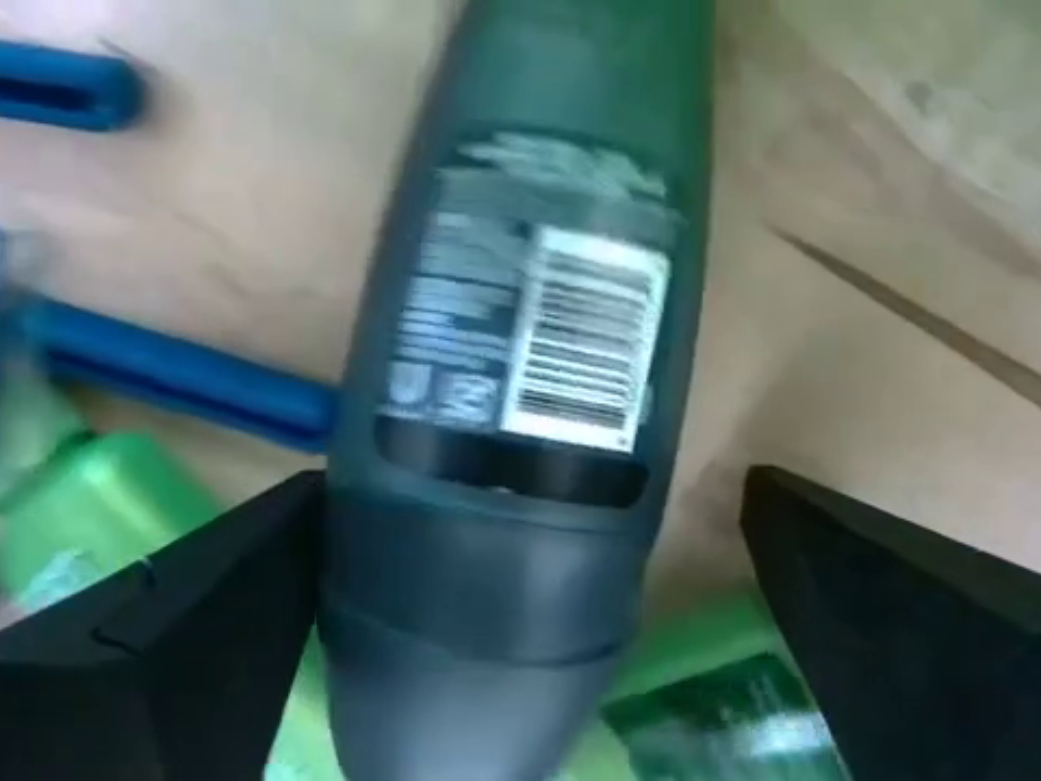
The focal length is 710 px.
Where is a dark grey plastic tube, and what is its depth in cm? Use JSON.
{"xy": [523, 372], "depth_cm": 7.4}
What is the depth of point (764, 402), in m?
0.107
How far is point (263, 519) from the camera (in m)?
0.086
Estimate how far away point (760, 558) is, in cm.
10.3
